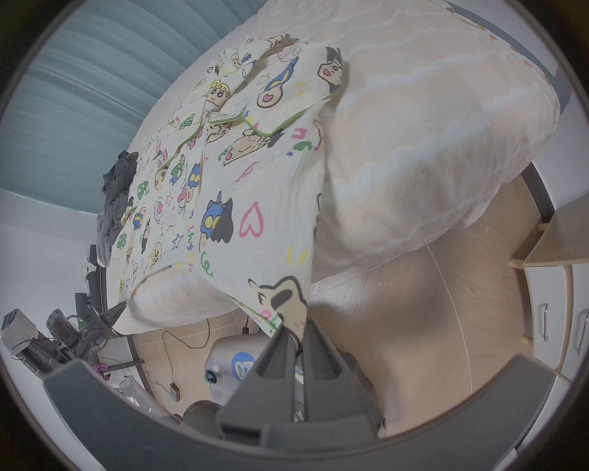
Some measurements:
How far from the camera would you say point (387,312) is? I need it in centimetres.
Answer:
about 40.1 centimetres
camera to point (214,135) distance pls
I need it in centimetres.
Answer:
about 16.0 centimetres
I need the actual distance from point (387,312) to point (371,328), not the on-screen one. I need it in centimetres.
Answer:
about 6.9 centimetres
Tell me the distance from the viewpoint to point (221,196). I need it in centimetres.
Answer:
about 12.1 centimetres
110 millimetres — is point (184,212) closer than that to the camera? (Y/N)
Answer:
N
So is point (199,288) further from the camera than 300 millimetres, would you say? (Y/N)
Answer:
N
